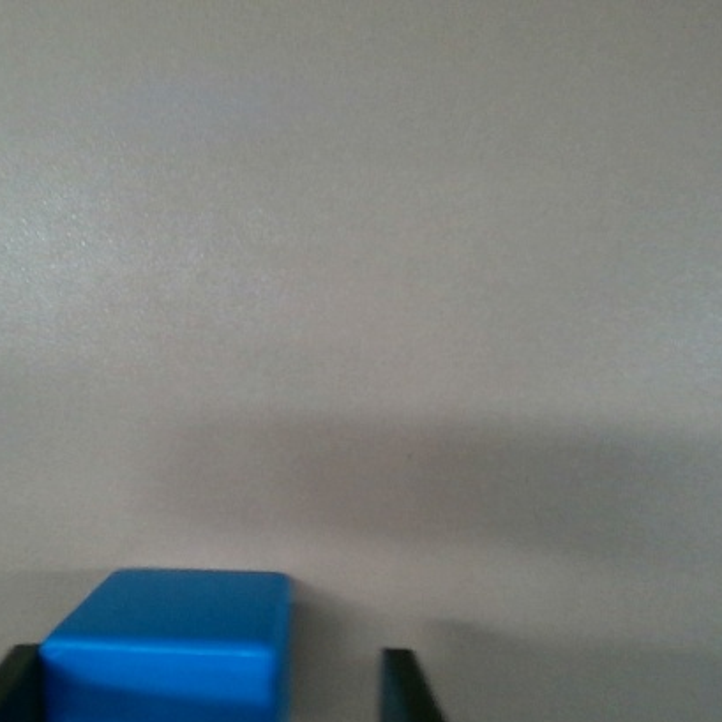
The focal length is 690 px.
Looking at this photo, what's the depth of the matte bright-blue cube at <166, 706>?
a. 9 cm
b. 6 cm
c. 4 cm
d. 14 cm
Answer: d.
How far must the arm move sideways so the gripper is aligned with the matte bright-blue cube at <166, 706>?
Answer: 1 cm left
